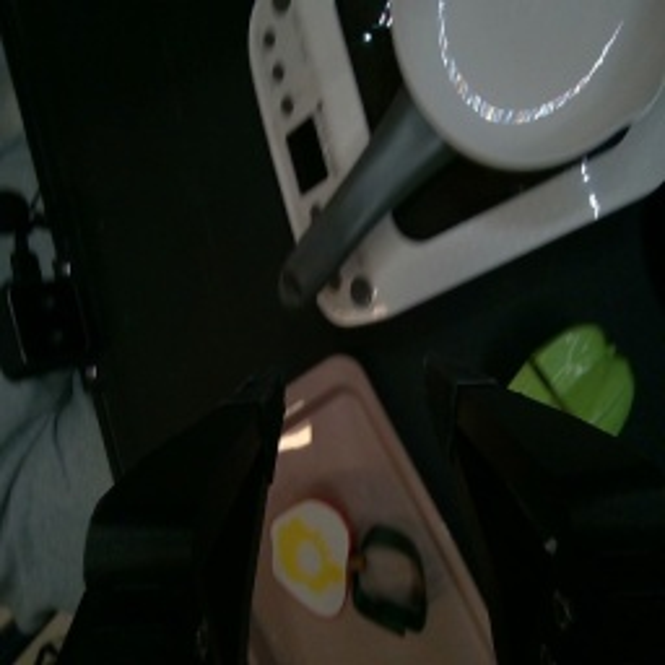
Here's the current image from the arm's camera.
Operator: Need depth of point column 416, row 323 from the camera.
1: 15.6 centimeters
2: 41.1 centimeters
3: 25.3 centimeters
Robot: 3
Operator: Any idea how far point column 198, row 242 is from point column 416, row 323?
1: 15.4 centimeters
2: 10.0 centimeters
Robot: 1
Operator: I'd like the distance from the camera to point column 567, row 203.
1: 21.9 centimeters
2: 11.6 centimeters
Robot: 1
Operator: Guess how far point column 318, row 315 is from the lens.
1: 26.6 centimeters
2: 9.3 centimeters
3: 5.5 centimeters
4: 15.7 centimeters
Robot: 1
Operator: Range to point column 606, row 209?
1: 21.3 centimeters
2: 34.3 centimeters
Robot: 1
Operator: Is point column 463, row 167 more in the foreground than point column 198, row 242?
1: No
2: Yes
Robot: 2
